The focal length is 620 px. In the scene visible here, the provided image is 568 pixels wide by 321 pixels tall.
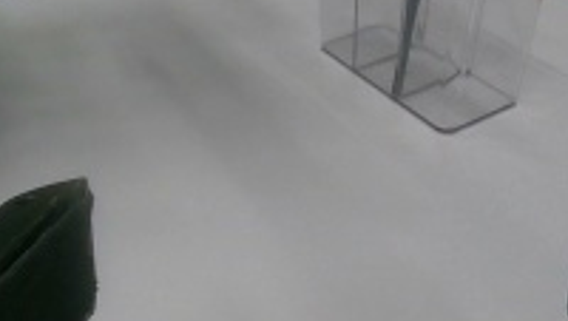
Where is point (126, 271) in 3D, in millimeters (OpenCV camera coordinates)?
(-71, 50, 274)

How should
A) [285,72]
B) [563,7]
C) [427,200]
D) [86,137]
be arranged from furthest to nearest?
[563,7]
[285,72]
[86,137]
[427,200]

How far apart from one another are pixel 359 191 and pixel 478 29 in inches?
3.95

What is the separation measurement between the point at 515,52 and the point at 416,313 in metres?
0.162

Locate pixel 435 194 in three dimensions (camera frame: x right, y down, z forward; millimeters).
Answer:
(75, 17, 305)

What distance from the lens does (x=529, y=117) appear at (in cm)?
35.1

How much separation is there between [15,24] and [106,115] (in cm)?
16.3

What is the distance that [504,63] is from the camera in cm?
33.6

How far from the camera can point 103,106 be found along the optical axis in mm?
381

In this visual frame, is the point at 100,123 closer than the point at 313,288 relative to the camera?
No

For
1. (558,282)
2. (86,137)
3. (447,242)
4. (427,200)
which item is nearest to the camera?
(558,282)

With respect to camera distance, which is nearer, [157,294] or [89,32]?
[157,294]

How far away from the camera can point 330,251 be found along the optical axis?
27.9 cm

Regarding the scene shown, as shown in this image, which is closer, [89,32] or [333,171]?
[333,171]

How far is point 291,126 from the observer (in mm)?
355

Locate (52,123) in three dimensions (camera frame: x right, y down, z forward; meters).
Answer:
(-0.139, -0.022, 0.369)

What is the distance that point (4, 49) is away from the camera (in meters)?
0.444

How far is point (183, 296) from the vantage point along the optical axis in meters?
0.262

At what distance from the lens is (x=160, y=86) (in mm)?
396

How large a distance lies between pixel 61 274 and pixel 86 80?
1.143ft

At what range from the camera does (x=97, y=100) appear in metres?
0.385

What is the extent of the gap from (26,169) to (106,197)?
56 mm

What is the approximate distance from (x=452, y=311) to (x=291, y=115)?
0.520ft
